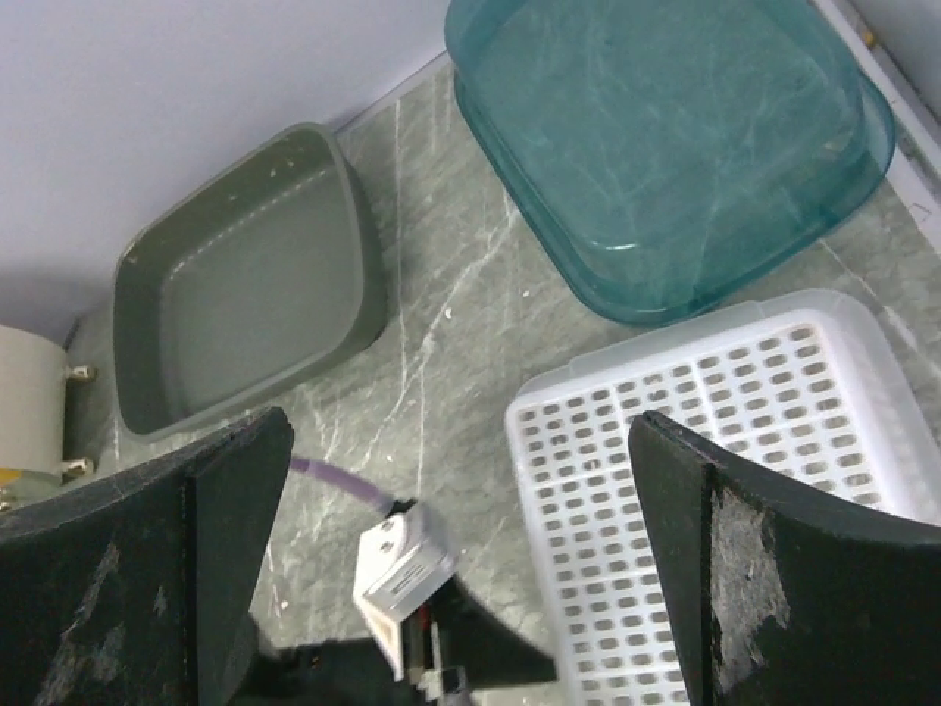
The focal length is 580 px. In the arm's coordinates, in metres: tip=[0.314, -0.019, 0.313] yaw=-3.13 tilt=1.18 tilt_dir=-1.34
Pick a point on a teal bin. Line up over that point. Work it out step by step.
Teal bin: pixel (678, 143)
Going straight down, the gripper lands at: (676, 462)
Offset right in the picture ≈ 0.021 m
Offset up in the picture ≈ 0.249 m
Picture right, in the arm's axes = (cos(yaw), sin(yaw)) = (cos(-3.13), sin(-3.13)) = (-1.000, -0.012)
Picture up, in the arm's axes = (-sin(yaw), cos(yaw)) = (0.012, -1.000)
Move = offset right × picture right + offset up × picture up = 0.021 × (-1.000, -0.012) + 0.249 × (0.012, -1.000) = (-0.018, -0.249) m
Target = tip + move = (0.314, -0.019) + (-0.018, -0.249) = (0.296, -0.268) m
Distance to move = √((-0.018)² + (-0.249)²) = 0.250 m
Lined up to begin with (within 0.02 m)? 0.250 ≥ 0.02, so no
